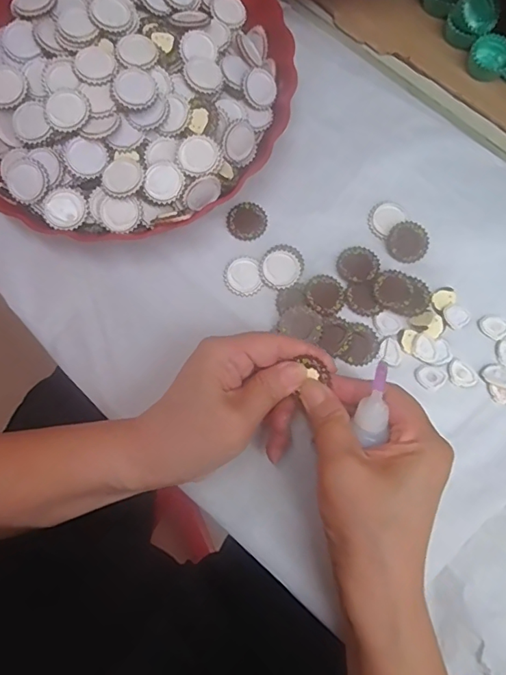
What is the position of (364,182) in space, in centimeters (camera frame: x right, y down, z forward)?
(8.1, -11.5, 35.9)

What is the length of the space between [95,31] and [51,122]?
0.07m

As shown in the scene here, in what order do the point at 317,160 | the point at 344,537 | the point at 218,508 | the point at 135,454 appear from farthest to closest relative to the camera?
the point at 317,160
the point at 218,508
the point at 135,454
the point at 344,537

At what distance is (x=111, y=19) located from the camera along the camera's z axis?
0.997 ft

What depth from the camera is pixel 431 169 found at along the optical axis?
14.25 inches

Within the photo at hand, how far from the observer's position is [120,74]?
297 millimetres

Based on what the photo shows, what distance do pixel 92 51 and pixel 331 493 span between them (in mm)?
305

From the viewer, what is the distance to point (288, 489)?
0.33m

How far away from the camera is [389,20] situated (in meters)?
0.37

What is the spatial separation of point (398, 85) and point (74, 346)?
31.7cm

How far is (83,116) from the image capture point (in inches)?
11.70

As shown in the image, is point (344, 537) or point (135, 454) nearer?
point (344, 537)

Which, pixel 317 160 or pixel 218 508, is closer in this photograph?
pixel 218 508

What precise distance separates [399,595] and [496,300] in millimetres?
204

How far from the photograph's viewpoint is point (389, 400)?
0.27 meters

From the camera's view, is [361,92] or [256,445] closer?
[256,445]

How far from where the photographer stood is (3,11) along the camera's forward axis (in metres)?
0.33

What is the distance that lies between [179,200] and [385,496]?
209 millimetres

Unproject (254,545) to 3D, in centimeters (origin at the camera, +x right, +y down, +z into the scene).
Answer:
(0.0, 12.8, 32.1)

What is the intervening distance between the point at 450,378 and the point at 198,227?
201 mm

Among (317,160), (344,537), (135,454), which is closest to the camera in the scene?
(344,537)

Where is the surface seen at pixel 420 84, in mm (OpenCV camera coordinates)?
(129, -196, 374)

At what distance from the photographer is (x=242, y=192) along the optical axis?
0.36 meters
